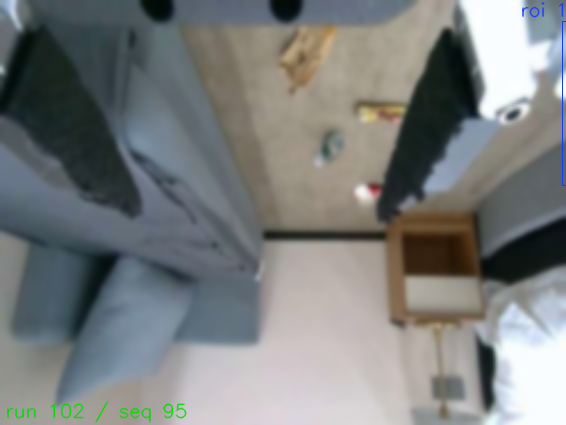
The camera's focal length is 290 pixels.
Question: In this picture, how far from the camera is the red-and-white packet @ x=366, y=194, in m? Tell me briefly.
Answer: It's 1.374 meters away.

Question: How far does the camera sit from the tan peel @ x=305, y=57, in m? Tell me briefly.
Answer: 0.709 meters.

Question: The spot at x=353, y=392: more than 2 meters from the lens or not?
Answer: No.

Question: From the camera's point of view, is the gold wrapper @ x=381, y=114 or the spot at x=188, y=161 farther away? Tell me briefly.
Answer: That would be the gold wrapper @ x=381, y=114.

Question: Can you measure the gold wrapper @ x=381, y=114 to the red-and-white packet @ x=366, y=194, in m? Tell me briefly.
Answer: Straight line: 0.490 meters.

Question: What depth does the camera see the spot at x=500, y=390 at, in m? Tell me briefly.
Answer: Roughly 1.526 meters from the viewpoint.

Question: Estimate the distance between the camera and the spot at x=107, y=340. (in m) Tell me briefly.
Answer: The spot at x=107, y=340 sits about 1.169 meters away.

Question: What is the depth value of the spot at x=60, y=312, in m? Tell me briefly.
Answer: Maybe 1.118 meters.

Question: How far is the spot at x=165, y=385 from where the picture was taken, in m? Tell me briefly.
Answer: Its depth is about 1.830 meters.

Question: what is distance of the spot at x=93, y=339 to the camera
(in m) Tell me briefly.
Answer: 1.133 meters from the camera.

